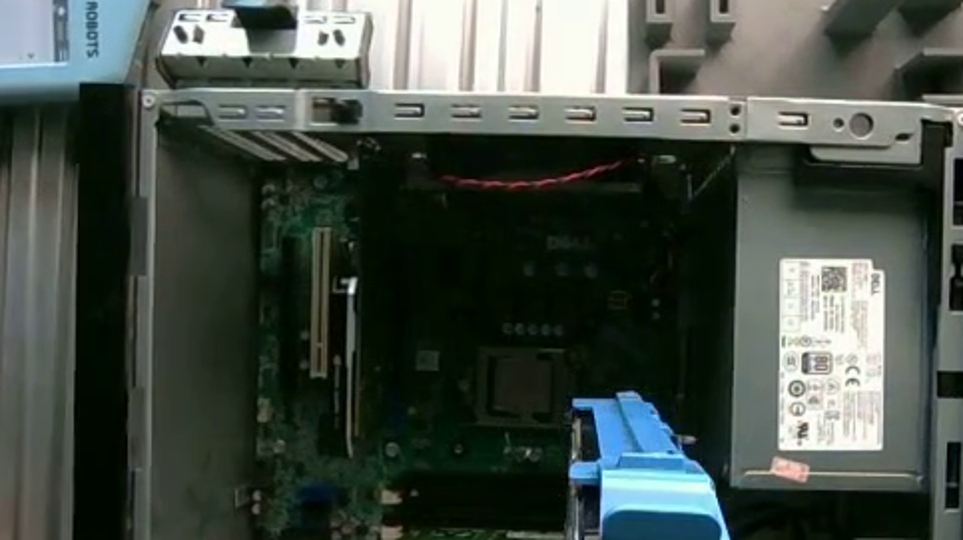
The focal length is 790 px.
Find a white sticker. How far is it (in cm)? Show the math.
Pixel: (832, 297)
Edge pixels: (830, 449), (832, 260)
Size in the image = √((832 - 830)² + (449 - 260)²) = 189 px
True size ≈ 7.7 cm
Distance = focal length × true size / size in the image = 790 × 7.7 / 189 = 32.2 cm
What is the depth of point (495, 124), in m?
0.301
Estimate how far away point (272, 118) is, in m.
0.302
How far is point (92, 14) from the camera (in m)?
0.432
